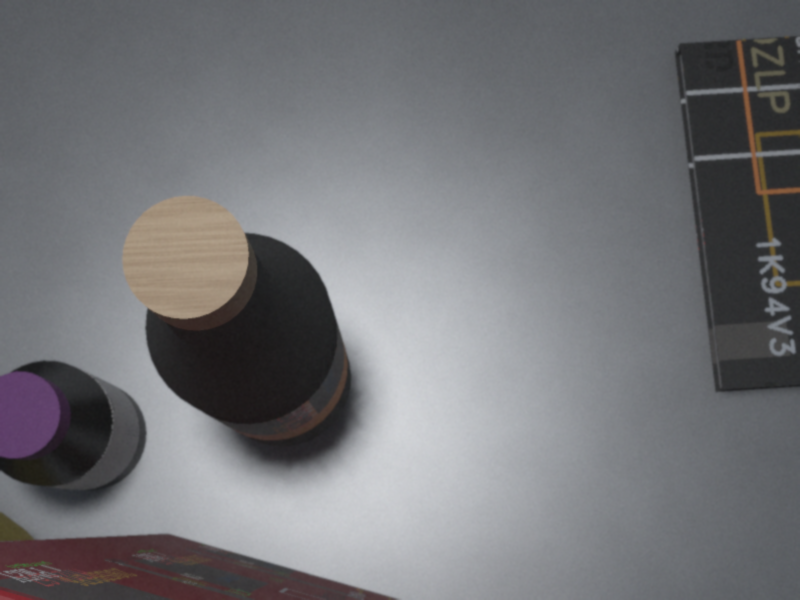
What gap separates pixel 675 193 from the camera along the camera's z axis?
0.51 m

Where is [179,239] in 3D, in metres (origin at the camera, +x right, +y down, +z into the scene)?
(-0.053, -0.014, 0.271)

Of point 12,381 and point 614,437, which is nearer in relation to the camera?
point 12,381

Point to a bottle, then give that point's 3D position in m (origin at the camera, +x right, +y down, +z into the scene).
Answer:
[67, 428], at (-0.119, 0.046, 0.405)

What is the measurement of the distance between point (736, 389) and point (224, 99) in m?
0.26

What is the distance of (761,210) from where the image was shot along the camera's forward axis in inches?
19.68

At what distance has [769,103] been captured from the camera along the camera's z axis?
0.51 m

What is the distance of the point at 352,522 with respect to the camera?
485 millimetres

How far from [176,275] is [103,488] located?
245mm

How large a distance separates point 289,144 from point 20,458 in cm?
19.4

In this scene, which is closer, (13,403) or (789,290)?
(13,403)

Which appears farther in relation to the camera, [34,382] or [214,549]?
[214,549]

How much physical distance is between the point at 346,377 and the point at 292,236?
0.270 ft

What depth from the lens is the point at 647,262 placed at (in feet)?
1.66

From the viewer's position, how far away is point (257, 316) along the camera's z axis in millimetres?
304

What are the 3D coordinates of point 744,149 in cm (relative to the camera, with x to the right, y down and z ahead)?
(15.3, -6.7, 50.5)

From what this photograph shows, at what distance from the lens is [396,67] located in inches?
20.65

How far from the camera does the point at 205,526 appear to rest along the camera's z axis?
0.48m
